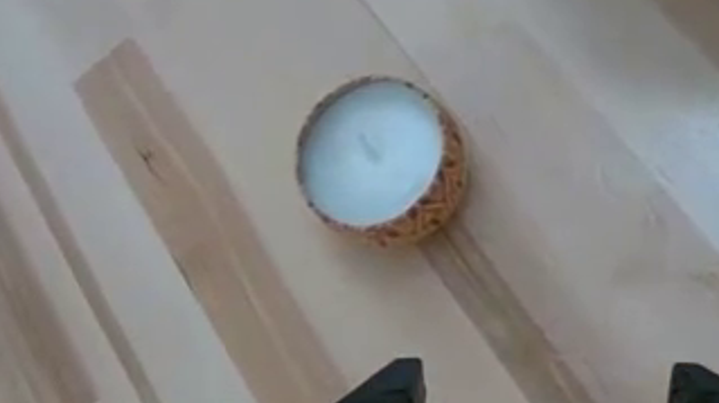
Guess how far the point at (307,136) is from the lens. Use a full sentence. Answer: Relative to the camera, the point at (307,136) sits at a depth of 11 inches.
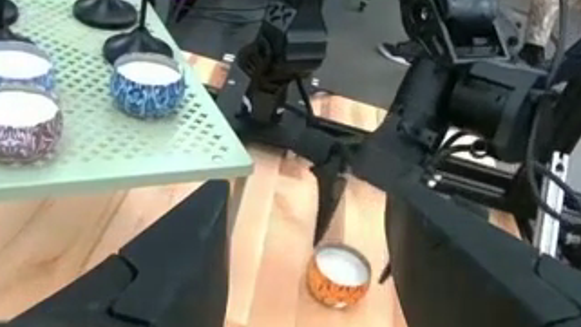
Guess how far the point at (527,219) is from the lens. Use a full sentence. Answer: Relative to the camera, the point at (527,219) sits at a depth of 32 inches.
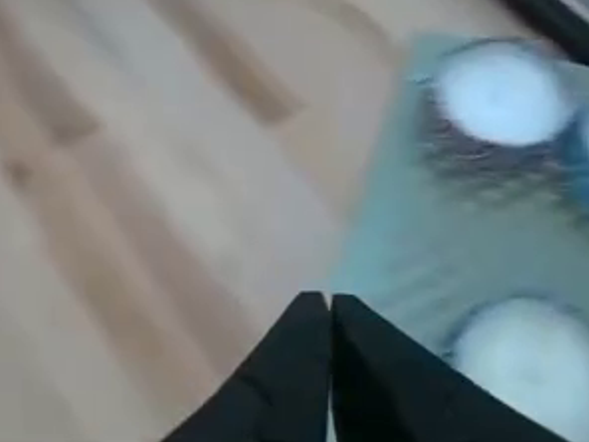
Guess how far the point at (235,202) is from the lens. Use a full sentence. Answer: Relative to the camera, the point at (235,202) sits at a depth of 19 inches.
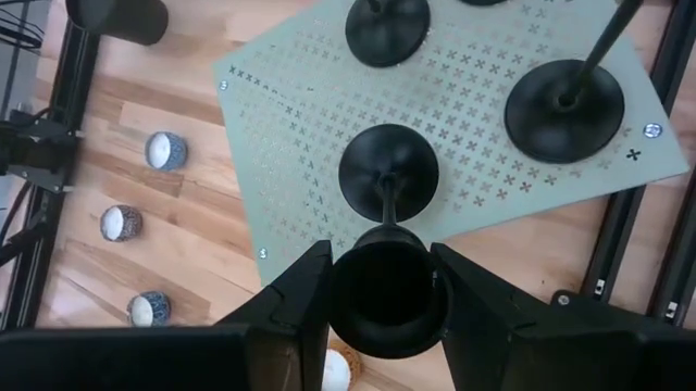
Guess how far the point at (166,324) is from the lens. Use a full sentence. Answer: Relative to the camera, the point at (166,324) sits at a depth of 23 inches.
